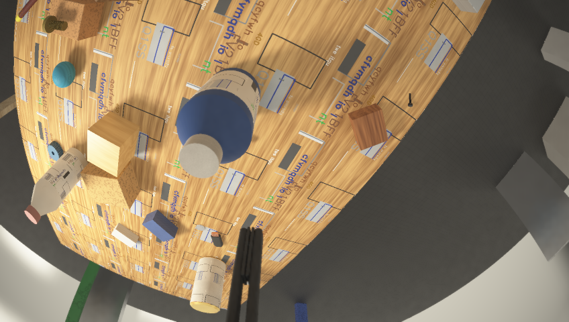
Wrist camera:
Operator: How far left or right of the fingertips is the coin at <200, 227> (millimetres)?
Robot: Left by 144 mm
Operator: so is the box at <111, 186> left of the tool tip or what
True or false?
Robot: True
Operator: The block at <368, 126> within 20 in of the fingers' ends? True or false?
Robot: True
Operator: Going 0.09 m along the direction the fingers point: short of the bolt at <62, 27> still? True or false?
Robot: True
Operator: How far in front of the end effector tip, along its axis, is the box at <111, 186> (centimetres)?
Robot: 15.3 cm
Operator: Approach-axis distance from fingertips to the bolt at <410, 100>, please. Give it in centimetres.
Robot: 19.4 cm
